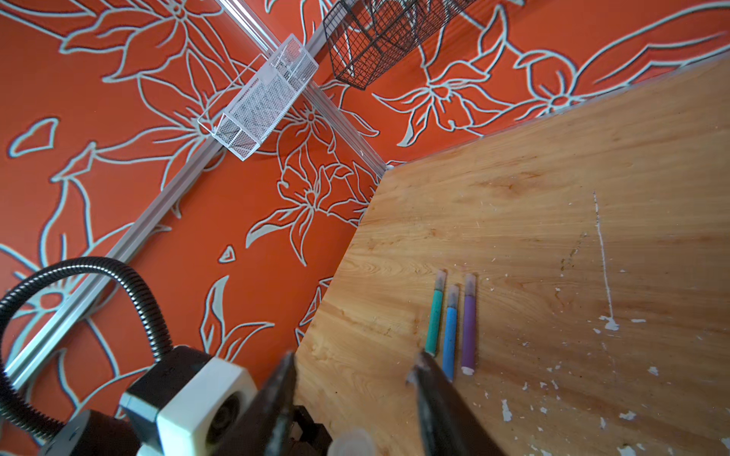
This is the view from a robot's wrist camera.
<question>For this image, determine the depth of the table near (553, 198).</question>
<answer>From the lens, the table near (553, 198) is about 388 mm away.</answer>
<question>For this image, determine the depth of point (544, 173).</question>
<answer>From the lens, point (544, 173) is about 423 mm away.</answer>
<question>For this image, determine the depth of point (517, 53).</question>
<answer>From the lens, point (517, 53) is about 465 mm away.</answer>
<question>For this image, determine the depth of point (533, 396).</question>
<answer>From the lens, point (533, 396) is about 277 mm away.</answer>
<question>For this image, determine the depth of point (167, 377).</question>
<answer>From the lens, point (167, 377) is about 115 mm away.</answer>
<question>For this image, determine the depth of point (508, 377).</question>
<answer>From the lens, point (508, 377) is about 301 mm away.</answer>
<question>Between the table near (553, 198) and point (508, 377), what's the distance?</question>
<answer>In the real scene, the table near (553, 198) and point (508, 377) are separated by 253 mm, point to point.</answer>
<question>Give me the depth of point (186, 249).</question>
<answer>Seen from the camera, point (186, 249) lies at a depth of 559 mm.</answer>
